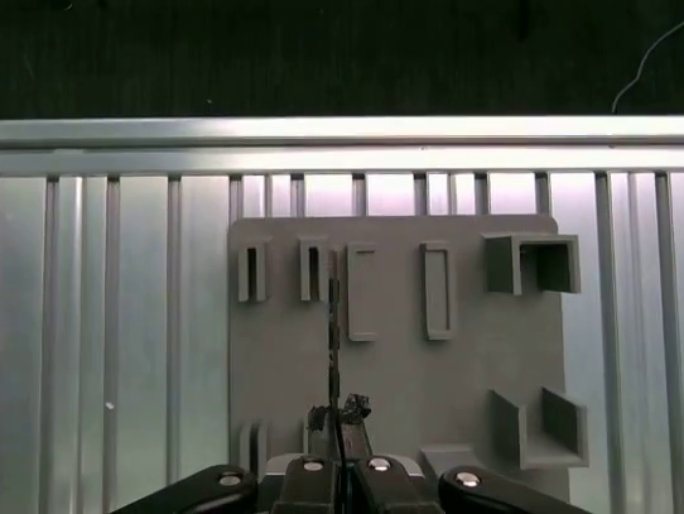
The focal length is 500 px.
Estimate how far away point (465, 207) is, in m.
0.320
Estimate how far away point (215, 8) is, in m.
1.154
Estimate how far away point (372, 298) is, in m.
0.302
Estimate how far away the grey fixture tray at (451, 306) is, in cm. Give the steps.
Physical size ~ 20.6 cm
Edges: (230, 356), (563, 356)
Size in the image = 563 - 230 = 333 px
Distance from the camera = focal length * physical size / size in the image = 500 * 20.6 / 333 = 30.9 cm
